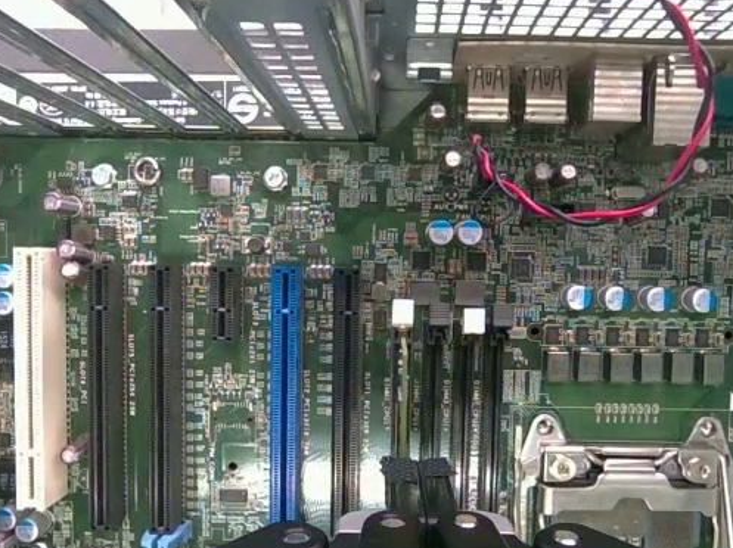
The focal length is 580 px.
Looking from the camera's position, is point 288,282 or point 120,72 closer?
point 120,72

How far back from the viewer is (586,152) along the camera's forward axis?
0.193m

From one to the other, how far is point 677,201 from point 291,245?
0.132m

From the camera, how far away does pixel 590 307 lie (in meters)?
0.193

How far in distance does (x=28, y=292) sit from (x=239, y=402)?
76 millimetres

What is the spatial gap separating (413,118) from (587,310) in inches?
3.44

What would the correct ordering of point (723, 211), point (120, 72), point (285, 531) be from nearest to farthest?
point (285, 531), point (120, 72), point (723, 211)

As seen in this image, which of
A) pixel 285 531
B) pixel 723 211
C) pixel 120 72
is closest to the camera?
pixel 285 531

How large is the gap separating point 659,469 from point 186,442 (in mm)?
162

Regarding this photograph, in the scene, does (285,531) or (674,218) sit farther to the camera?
(674,218)

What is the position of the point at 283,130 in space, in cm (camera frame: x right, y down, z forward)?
(-2.6, -4.6, 18.8)

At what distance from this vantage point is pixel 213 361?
201 mm

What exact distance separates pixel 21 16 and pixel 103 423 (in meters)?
0.136

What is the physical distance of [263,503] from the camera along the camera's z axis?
0.200m

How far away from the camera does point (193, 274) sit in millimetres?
201

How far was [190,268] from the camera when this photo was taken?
201 mm

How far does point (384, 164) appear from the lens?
7.76 inches

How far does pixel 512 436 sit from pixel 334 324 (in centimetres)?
7.2

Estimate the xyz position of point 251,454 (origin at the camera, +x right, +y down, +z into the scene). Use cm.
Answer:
(-4.0, 6.2, 20.0)

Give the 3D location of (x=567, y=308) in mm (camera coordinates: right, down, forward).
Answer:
(68, 12, 194)

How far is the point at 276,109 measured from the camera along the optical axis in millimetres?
163

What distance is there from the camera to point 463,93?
0.191 m
